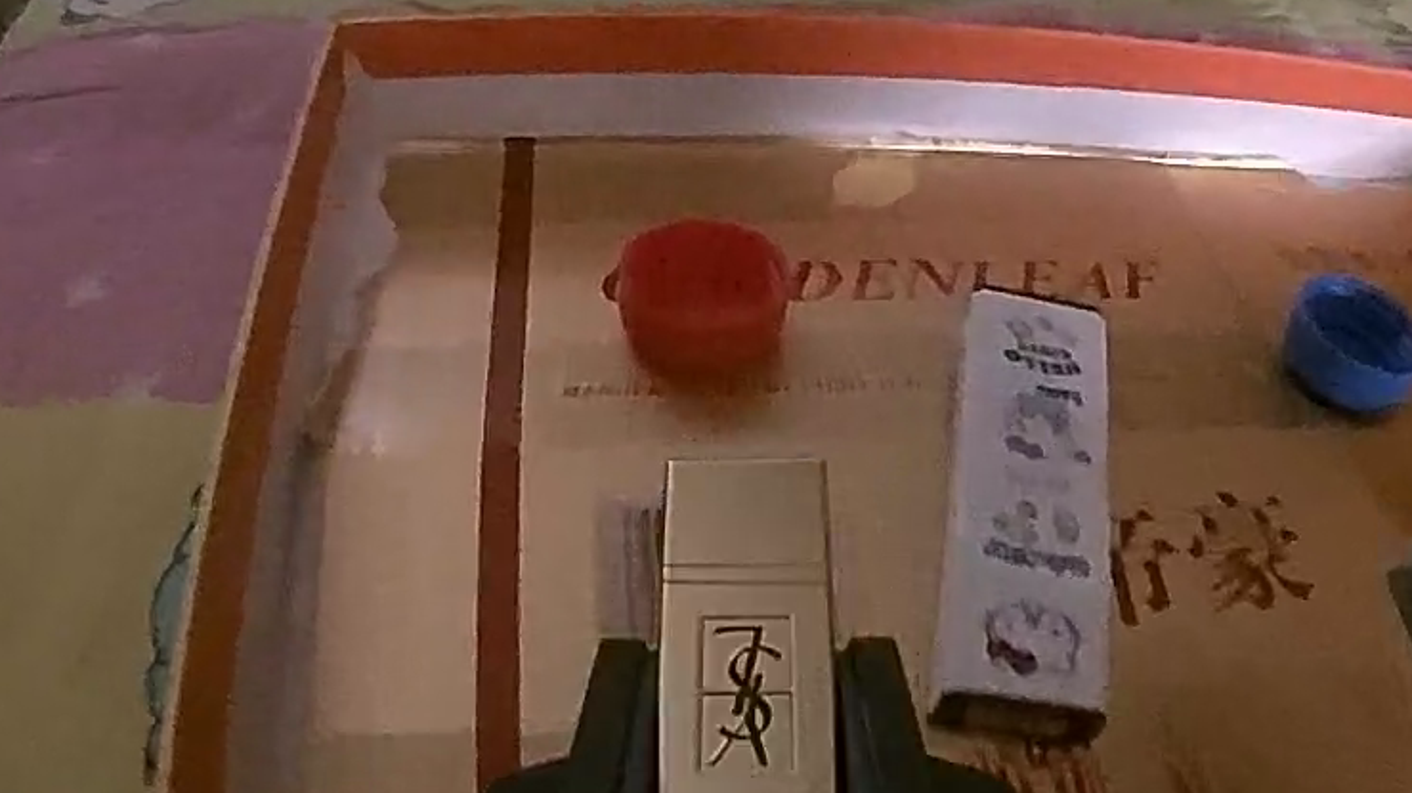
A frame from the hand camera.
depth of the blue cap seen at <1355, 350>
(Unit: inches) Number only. 8.3
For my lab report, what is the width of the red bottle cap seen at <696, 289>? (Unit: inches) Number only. 1.1
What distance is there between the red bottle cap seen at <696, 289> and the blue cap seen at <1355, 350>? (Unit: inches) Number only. 5.1
